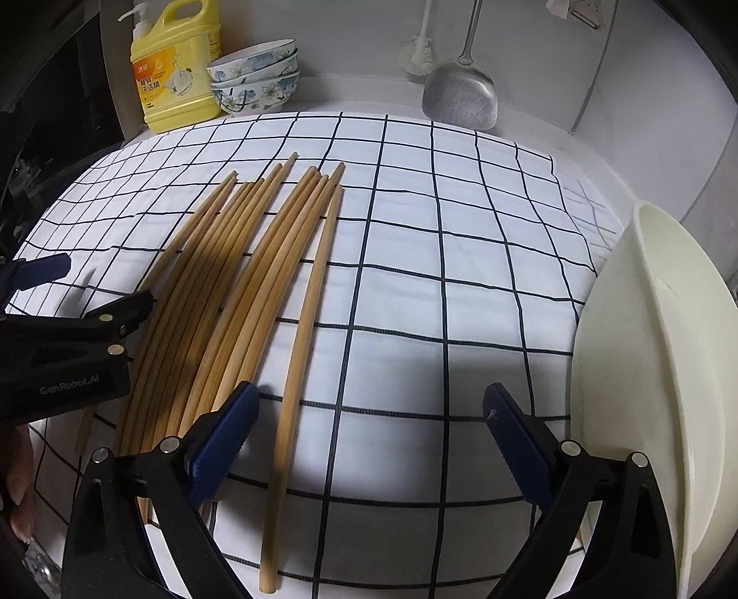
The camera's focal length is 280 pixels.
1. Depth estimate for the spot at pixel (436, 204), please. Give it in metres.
0.191 metres, roughly.
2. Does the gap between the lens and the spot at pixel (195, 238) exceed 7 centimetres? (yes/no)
Yes
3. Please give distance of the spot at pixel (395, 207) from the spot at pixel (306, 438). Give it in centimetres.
It comes to 15.3 centimetres.
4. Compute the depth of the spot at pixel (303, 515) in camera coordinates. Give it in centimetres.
About 8.9 centimetres.
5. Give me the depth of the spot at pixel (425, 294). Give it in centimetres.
14.9 centimetres, roughly.
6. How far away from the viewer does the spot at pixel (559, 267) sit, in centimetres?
Roughly 16.9 centimetres from the viewpoint.
